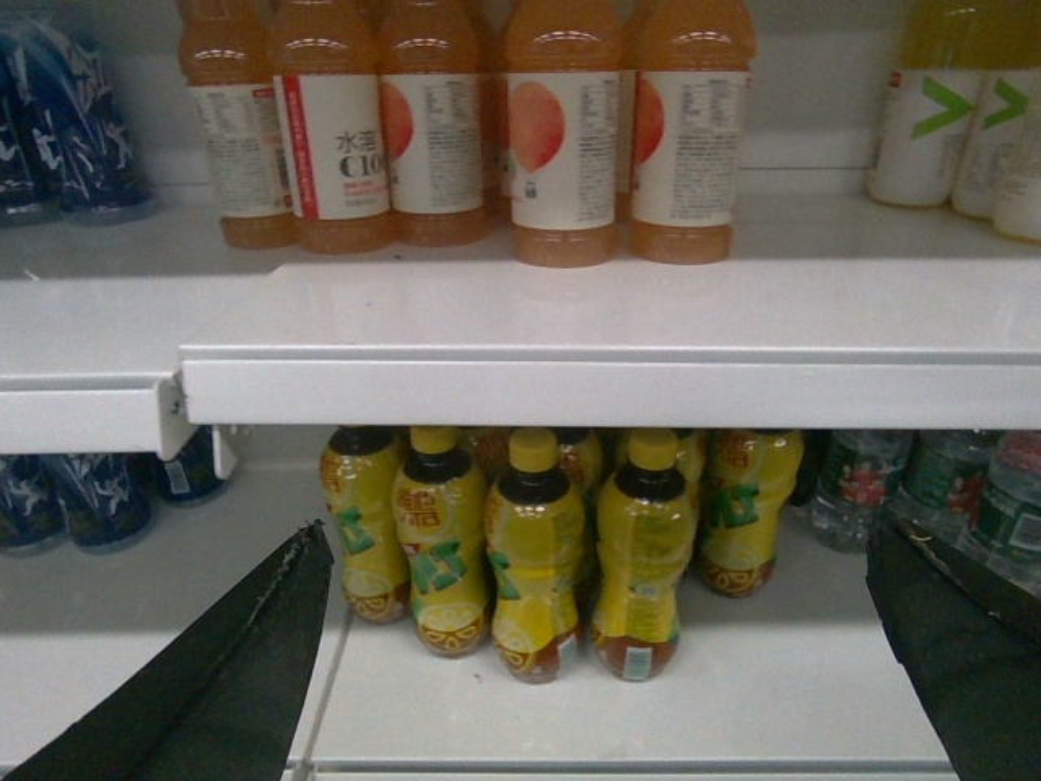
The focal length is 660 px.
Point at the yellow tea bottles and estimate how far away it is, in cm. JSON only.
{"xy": [537, 554], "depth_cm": 41.8}
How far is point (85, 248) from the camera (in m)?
0.47
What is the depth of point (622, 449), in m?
0.46
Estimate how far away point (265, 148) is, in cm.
42.8
